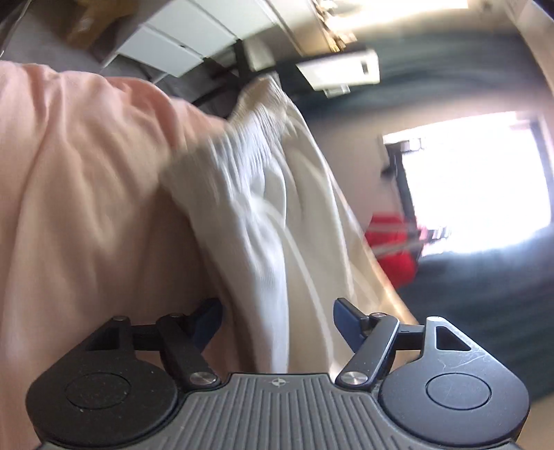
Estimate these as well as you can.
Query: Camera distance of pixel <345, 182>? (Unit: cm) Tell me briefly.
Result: Approximately 164.4 cm.
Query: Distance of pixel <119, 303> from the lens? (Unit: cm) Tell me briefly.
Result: 9.7 cm.
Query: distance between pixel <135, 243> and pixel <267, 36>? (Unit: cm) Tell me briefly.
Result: About 148.9 cm apart.
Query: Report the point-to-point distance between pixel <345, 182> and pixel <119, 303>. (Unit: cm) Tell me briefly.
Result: roughly 168.1 cm
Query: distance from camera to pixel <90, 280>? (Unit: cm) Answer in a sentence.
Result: Its depth is about 8.5 cm.
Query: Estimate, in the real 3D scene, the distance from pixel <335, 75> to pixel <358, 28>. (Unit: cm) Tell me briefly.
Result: About 69.8 cm apart.
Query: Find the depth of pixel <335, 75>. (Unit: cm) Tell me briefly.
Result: Somewhere near 101.5 cm.
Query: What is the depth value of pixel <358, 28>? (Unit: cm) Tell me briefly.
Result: Roughly 120.5 cm from the viewpoint.
